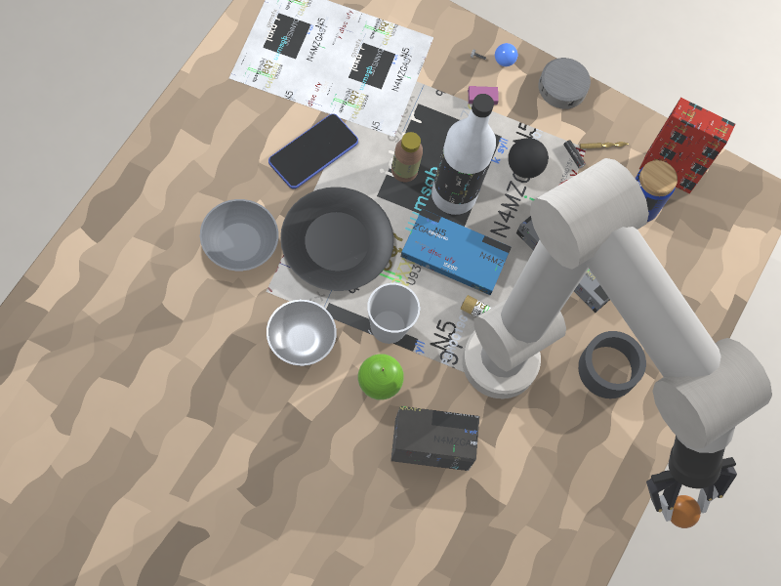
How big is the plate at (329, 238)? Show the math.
Physical size ≈ 18.0 cm
Endpoints: (280, 238), (392, 238)
Apparent size = 392 - 280 = 112 px
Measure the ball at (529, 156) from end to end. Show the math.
Physical size ≈ 6.3 cm
Endpoints: (511, 169), (544, 147)
Apparent size = √((544 - 511)² + (169 - 147)²) = 40 px
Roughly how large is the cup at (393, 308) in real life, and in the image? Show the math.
Physical size ≈ 9.0 cm
Endpoints: (393, 283), (393, 342)
Apparent size = 342 - 283 = 59 px
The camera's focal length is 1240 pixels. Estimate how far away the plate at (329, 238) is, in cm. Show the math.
Depth = focal length · physical size / apparent size = 1240 · 18.0 / 112 = 199.3 cm
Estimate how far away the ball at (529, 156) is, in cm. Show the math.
Depth = focal length · physical size / apparent size = 1240 · 6.3 / 40 = 195.3 cm
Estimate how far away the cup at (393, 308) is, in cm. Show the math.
Depth = focal length · physical size / apparent size = 1240 · 9.0 / 59 = 189.2 cm
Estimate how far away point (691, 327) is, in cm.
140.4
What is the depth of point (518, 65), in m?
2.155
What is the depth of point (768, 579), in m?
2.599
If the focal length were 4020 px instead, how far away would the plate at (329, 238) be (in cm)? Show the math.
Depth = focal length · physical size / apparent size = 4020 · 18.0 / 112 = 646.1 cm
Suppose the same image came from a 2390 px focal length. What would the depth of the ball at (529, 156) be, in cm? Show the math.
Depth = focal length · physical size / apparent size = 2390 · 6.3 / 40 = 376.4 cm
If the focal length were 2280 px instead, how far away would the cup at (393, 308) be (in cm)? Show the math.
Depth = focal length · physical size / apparent size = 2280 · 9.0 / 59 = 347.8 cm
